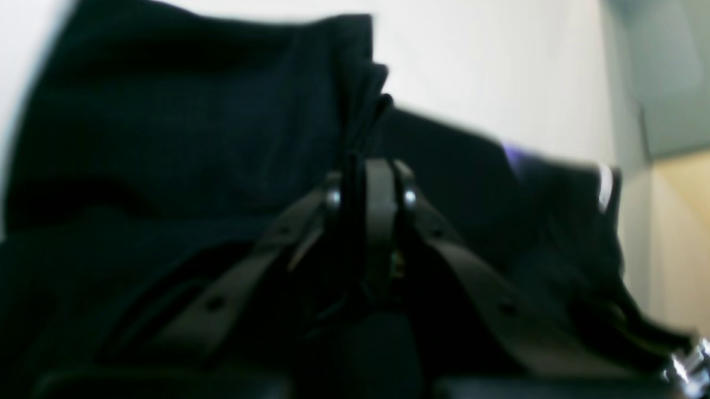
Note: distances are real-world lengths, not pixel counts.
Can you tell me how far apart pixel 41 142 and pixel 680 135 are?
71.2 centimetres

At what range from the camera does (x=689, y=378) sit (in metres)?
0.250

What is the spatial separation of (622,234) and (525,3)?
32.8 centimetres

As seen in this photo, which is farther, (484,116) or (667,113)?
(667,113)

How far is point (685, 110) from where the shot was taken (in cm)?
47.4

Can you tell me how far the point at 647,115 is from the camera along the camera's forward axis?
1.676 ft

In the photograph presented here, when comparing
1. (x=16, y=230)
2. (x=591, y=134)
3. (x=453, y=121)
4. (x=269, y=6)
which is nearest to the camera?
(x=16, y=230)

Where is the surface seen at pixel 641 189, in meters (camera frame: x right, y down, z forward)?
(0.435, -0.015, 0.484)

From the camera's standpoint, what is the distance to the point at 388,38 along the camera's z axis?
26.2 cm

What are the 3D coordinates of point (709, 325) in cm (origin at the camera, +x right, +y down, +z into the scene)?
(63.4, 22.6, 55.7)

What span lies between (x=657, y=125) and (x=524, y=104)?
0.330 meters

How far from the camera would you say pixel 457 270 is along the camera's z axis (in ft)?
0.236

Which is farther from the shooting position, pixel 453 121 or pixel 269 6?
pixel 453 121

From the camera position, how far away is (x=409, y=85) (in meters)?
0.266

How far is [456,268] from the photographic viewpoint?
2.86 inches

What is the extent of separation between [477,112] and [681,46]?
0.449 m

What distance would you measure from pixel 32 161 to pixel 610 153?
1.878ft

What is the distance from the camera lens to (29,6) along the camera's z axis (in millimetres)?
150

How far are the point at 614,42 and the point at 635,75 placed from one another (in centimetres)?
6.8

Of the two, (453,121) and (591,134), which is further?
(591,134)

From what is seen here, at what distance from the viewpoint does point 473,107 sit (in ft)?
1.007

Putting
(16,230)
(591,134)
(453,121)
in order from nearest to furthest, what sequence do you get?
(16,230) → (453,121) → (591,134)

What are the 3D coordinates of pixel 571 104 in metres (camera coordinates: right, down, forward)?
(0.270, -0.118, 0.401)
